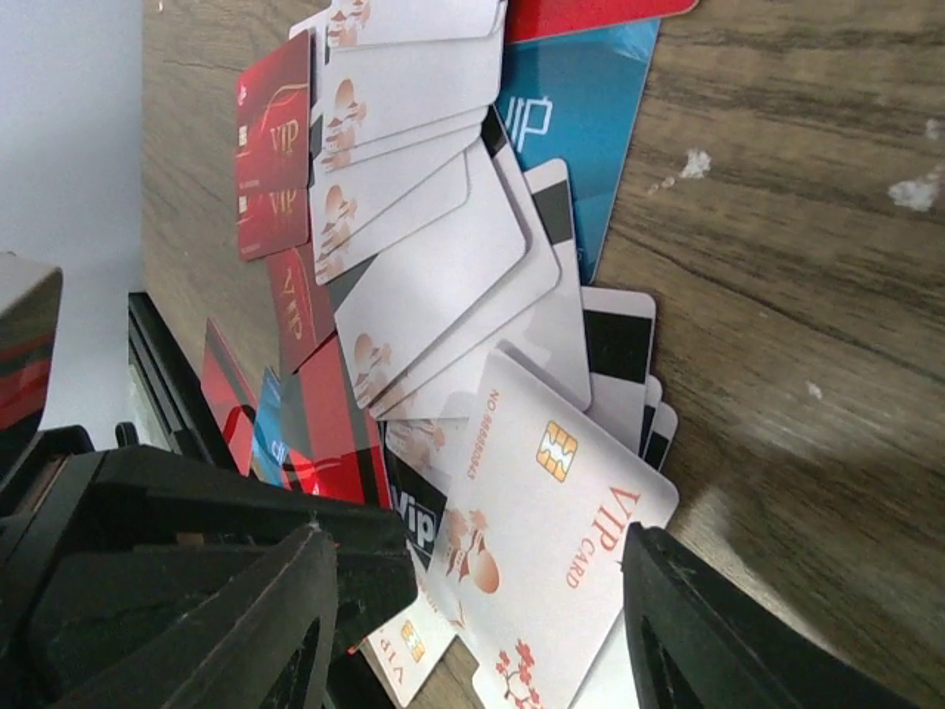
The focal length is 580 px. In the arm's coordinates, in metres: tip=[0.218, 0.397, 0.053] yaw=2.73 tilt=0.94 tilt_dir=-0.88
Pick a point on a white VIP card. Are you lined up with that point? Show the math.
White VIP card: at (539, 468)
Spot straight below the gripper: (606, 518)
Gap right in the image ~ -0.018 m
Gap up in the image ~ 0.006 m
Image right, in the arm's axes = (cos(yaw), sin(yaw)) = (cos(2.73), sin(2.73)) = (-0.916, 0.400)
Image up, in the arm's axes = (-sin(yaw), cos(yaw)) = (-0.400, -0.916)
Move = gap right * image right + gap up * image up = -0.018 * (-0.916, 0.400) + 0.006 * (-0.400, -0.916) = (0.014, -0.013) m
Goal = tip + move = (0.218, 0.397) + (0.014, -0.013) = (0.232, 0.384) m
Distance to move = sqrt(0.014**2 + (-0.013)**2) = 0.019 m
Lined up (within 0.02 m)? 0.019 < 0.02, so yes
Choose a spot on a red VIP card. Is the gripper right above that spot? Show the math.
Red VIP card: at (273, 89)
Spot straight below the gripper: (606, 518)
Gap right in the image ~ -0.161 m
Gap up in the image ~ 0.132 m
Image right, in the arm's axes = (cos(yaw), sin(yaw)) = (cos(2.73), sin(2.73)) = (-0.916, 0.400)
Image up, in the arm's axes = (-sin(yaw), cos(yaw)) = (-0.400, -0.916)
Move = gap right * image right + gap up * image up = -0.161 * (-0.916, 0.400) + 0.132 * (-0.400, -0.916) = (0.095, -0.185) m
Goal = tip + move = (0.218, 0.397) + (0.095, -0.185) = (0.313, 0.212) m
Distance to move = sqrt(0.095**2 + (-0.185)**2) = 0.208 m
Lined up (within 0.02 m)? 0.208 >= 0.02, so no
